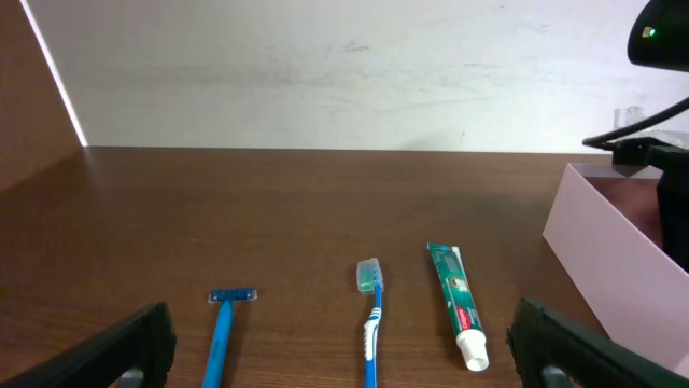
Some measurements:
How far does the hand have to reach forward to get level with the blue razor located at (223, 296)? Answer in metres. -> 0.179 metres
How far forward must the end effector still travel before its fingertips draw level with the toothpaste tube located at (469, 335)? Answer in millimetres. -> 121 millimetres
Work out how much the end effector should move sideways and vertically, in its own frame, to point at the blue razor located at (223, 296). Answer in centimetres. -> 11.4 centimetres to the left, 15.7 centimetres down
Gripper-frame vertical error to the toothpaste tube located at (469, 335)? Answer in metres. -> 0.142 metres down
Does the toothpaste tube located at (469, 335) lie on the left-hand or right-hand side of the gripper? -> right
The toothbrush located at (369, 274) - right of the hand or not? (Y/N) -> Y
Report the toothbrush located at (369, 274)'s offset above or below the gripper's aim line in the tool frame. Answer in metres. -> 0.148 metres down
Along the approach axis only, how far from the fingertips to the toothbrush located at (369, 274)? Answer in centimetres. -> 20.2 centimetres
